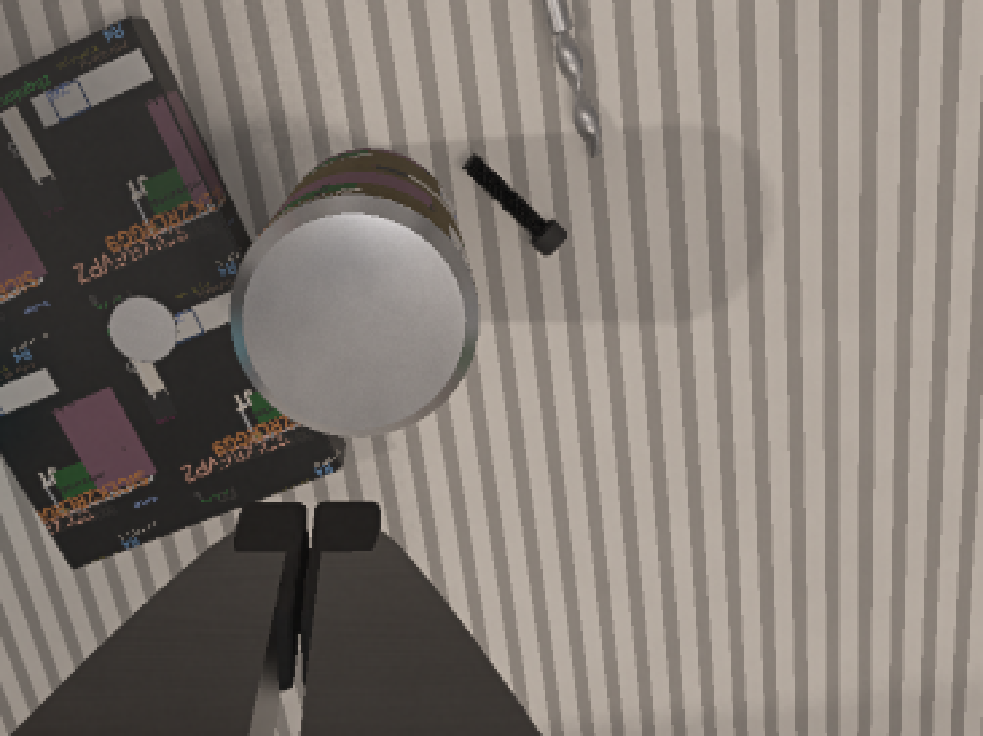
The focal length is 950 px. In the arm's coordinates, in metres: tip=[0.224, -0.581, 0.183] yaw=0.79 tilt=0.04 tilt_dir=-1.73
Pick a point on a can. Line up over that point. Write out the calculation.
Can: at (358, 299)
Where the gripper would land: (348, 343)
Error right in the picture ~ 0.003 m
Error up in the picture ~ 0.011 m
Picture right, in the arm's axes = (cos(yaw), sin(yaw)) = (cos(0.79), sin(0.79)) = (0.704, 0.710)
Picture up, in the arm's axes = (-sin(yaw), cos(yaw)) = (-0.710, 0.704)
Move = error right * picture right + error up * picture up = 0.003 * (0.704, 0.710) + 0.011 * (-0.710, 0.704) = (-0.006, 0.010) m
New position = tip + move = (0.224, -0.581) + (-0.006, 0.010) = (0.218, -0.571) m
Length of the move = sqrt((-0.006)**2 + 0.010**2) = 0.012 m
Already lined up (within 0.02 m)? 0.012 < 0.02, so yes
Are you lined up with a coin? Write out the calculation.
Coin: at (143, 329)
Where the gripper would land: (348, 343)
Error right in the picture ~ -0.081 m
Error up in the picture ~ -0.024 m
Picture right, in the arm's axes = (cos(yaw), sin(yaw)) = (cos(0.79), sin(0.79)) = (0.704, 0.710)
Picture up, in the arm's axes = (-sin(yaw), cos(yaw)) = (-0.710, 0.704)
Move = error right * picture right + error up * picture up = -0.081 * (0.704, 0.710) + (-0.024) * (-0.710, 0.704) = (-0.040, -0.074) m
New position = tip + move = (0.224, -0.581) + (-0.040, -0.074) = (0.184, -0.655) m
Length of the move = sqrt((-0.040)**2 + (-0.074)**2) = 0.084 m
Lined up (within 0.02 m)? 0.084 >= 0.02, so no
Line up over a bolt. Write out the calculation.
Bolt: at (517, 208)
Where the gripper would land: (348, 343)
Error right in the picture ~ 0.055 m
Error up in the picture ~ 0.017 m
Picture right, in the arm's axes = (cos(yaw), sin(yaw)) = (cos(0.79), sin(0.79)) = (0.704, 0.710)
Picture up, in the arm's axes = (-sin(yaw), cos(yaw)) = (-0.710, 0.704)
Move = error right * picture right + error up * picture up = 0.055 * (0.704, 0.710) + 0.017 * (-0.710, 0.704) = (0.027, 0.051) m
New position = tip + move = (0.224, -0.581) + (0.027, 0.051) = (0.251, -0.530) m
Length of the move = sqrt(0.027**2 + 0.051**2) = 0.058 m
Already lined up (within 0.02 m)? 0.058 >= 0.02, so no
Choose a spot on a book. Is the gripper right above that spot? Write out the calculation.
Book: at (44, 278)
Where the gripper would land: (348, 343)
Error right in the picture ~ -0.115 m
Error up in the picture ~ -0.005 m (measured in the arm's xy plane; from this camera angle, the point appears above the landing spot)
Picture right, in the arm's axes = (cos(yaw), sin(yaw)) = (cos(0.79), sin(0.79)) = (0.704, 0.710)
Picture up, in the arm's axes = (-sin(yaw), cos(yaw)) = (-0.710, 0.704)
Move = error right * picture right + error up * picture up = -0.115 * (0.704, 0.710) + (-0.005) * (-0.710, 0.704) = (-0.077, -0.085) m
New position = tip + move = (0.224, -0.581) + (-0.077, -0.085) = (0.147, -0.666) m
Length of the move = sqrt((-0.077)**2 + (-0.085)**2) = 0.115 m
Lined up (within 0.02 m)? 0.115 >= 0.02, so no
